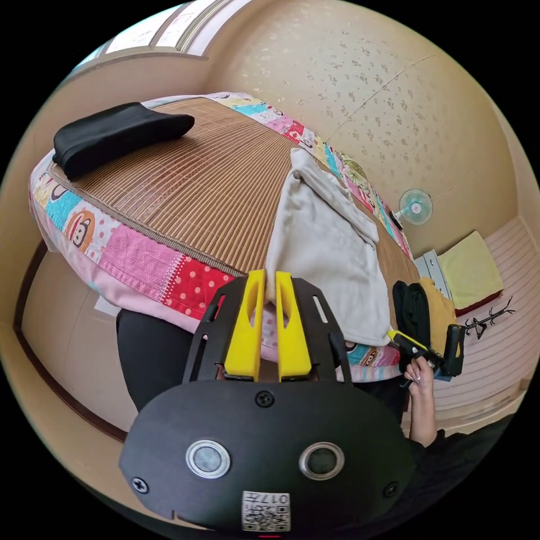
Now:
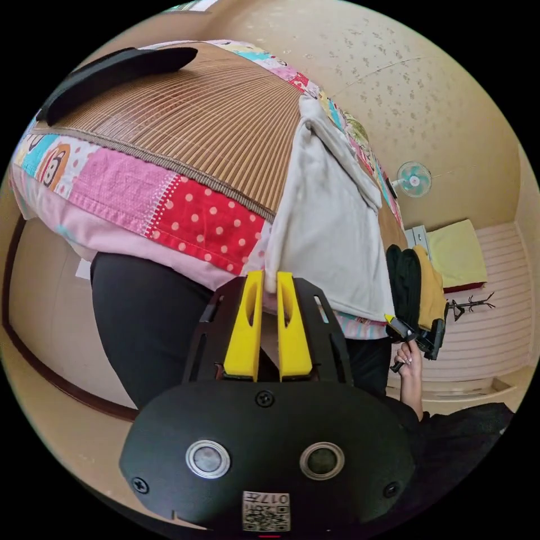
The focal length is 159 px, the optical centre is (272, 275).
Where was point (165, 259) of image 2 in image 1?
[175, 320]
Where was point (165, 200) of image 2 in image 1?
[175, 276]
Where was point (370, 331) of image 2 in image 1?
[380, 371]
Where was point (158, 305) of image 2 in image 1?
[170, 354]
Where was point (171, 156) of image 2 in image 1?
[178, 238]
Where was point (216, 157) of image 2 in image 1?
[213, 237]
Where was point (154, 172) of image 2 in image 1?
[165, 253]
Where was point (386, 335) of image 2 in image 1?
[398, 373]
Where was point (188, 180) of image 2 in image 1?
[191, 260]
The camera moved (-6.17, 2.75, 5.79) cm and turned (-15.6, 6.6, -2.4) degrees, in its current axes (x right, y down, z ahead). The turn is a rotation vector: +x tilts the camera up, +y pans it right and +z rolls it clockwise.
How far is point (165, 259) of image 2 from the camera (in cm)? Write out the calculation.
In image 1: (175, 320)
Lens distortion: too large to triangulate
Estimated depth ≈ 18.0 cm
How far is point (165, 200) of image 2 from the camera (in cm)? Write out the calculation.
In image 1: (175, 276)
Lens distortion: too large to triangulate
Estimated depth ≈ 17.4 cm
